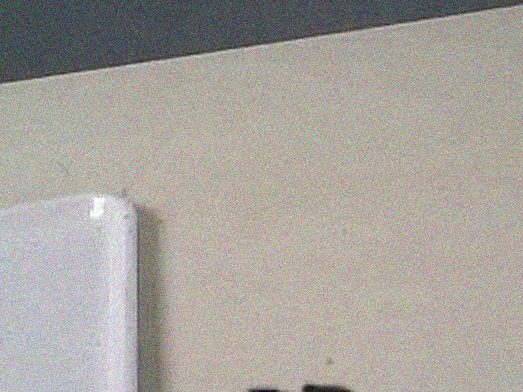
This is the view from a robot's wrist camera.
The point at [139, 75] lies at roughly 66cm from the camera.
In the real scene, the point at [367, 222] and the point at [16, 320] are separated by 17cm, point to point.
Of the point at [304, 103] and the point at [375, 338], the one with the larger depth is the point at [304, 103].
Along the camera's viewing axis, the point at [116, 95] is 64cm out.
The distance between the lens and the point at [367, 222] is 47cm.
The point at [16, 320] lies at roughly 45cm from the camera.
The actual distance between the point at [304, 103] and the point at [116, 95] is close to 13cm.
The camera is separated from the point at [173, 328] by 43cm.
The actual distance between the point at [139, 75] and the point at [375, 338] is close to 32cm.
